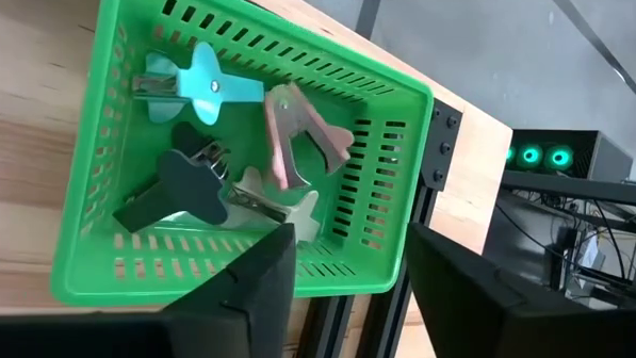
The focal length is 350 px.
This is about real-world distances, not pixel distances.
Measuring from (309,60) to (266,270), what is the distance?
115mm

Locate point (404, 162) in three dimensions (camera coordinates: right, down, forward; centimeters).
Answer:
(4.7, -0.9, 18.8)

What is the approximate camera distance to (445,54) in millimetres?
1240

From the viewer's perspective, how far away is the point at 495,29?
4.551 ft

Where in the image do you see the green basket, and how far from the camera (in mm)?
(92, 144), 107 mm

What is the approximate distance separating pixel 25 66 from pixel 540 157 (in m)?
1.806

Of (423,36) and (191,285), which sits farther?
(423,36)

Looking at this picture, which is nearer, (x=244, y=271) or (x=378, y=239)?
(x=244, y=271)

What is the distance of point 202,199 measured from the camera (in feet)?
0.494

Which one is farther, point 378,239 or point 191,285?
point 378,239

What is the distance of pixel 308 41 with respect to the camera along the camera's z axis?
0.143m

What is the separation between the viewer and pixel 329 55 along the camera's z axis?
0.153m

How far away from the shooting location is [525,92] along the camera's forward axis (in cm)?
156.6

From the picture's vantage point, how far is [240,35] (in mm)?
143

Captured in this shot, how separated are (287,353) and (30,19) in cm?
22.0

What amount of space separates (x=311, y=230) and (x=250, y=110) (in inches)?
3.19

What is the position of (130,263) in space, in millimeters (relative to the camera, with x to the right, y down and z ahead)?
(-73, 33, 134)

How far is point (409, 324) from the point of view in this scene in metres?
0.278
